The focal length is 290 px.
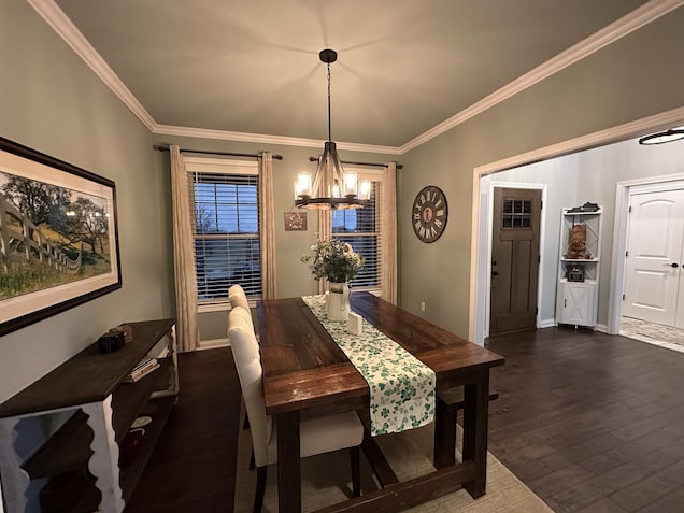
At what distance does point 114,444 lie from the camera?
1.41m

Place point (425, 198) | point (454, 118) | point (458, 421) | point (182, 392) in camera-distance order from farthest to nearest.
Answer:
point (425, 198)
point (454, 118)
point (182, 392)
point (458, 421)

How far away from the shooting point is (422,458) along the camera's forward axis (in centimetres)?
189

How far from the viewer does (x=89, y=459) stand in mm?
1352

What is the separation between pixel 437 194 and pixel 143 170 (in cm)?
337

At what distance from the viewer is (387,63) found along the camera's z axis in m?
2.21

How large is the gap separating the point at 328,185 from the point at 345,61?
36.4 inches

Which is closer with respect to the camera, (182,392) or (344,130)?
(182,392)

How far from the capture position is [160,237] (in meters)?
3.44

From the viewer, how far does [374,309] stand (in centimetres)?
256

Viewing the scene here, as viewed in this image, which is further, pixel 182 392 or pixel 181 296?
pixel 181 296

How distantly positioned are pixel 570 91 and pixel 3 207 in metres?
3.43

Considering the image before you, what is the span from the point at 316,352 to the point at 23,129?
1.84m

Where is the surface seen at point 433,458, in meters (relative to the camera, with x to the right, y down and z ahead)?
(0.59, 1.30, 1.86)

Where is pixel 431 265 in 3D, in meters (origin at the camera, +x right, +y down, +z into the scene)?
(1.21, 0.12, 3.88)

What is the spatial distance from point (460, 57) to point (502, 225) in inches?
101

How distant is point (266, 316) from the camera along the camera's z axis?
2.38m

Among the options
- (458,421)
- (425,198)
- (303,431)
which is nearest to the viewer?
(303,431)

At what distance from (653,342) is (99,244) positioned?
6086mm

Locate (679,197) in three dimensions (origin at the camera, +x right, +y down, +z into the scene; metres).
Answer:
(4.75, -0.83, 4.06)

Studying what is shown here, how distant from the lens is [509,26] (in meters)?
1.82

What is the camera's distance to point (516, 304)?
13.9 ft

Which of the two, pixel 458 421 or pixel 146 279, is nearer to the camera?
pixel 458 421
